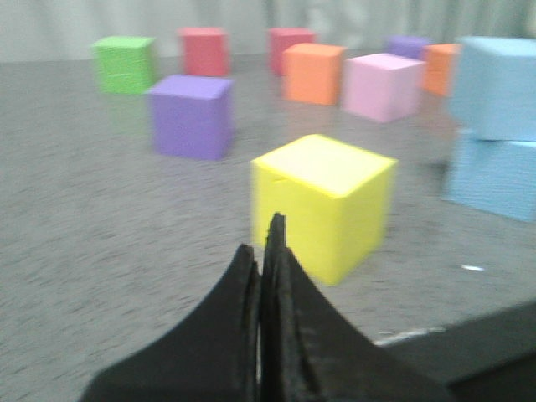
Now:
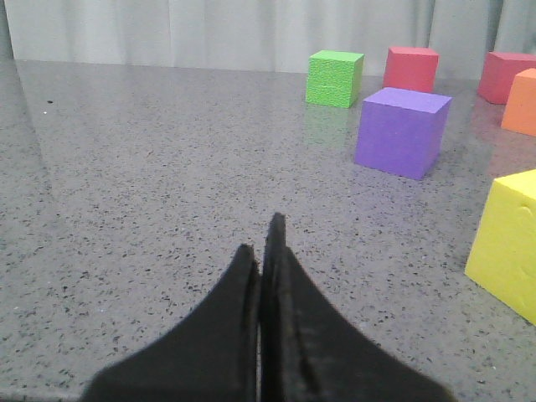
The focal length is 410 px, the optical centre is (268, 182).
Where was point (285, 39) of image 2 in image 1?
[68, 23]
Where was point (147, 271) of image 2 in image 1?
out of view
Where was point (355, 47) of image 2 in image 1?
[150, 27]
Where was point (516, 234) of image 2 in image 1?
[281, 203]
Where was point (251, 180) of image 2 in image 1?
[42, 193]
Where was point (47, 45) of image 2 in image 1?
out of view
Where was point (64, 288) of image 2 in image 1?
out of view
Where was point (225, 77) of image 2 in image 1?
[3, 72]
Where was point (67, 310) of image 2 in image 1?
out of view
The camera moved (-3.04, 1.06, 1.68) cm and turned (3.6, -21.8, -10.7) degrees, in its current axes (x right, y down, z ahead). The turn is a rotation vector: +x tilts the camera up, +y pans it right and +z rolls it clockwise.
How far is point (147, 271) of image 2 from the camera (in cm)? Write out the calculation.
Same point in image 1: out of view, so can't triangulate
Depth ~ 23.3 cm
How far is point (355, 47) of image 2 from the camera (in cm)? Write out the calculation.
Same point in image 1: (150, 27)
Lens distortion: small
With the camera's turn undone = (150, 27) rotated by (-3.6, 21.8, 10.7) degrees = (336, 55)
Parallax in x = 336 - 355 = -19 px
Pixels from centre = 336 - 268 = 68 px
Depth = (focal length * move right - pixels from centre * move ahead) / parallax = (410 * (-3.04) - 68 * 1.68) / (-19) = (-1246.4 - 114.24) / (-19) = -1360.64 / (-19) = 71.6 cm
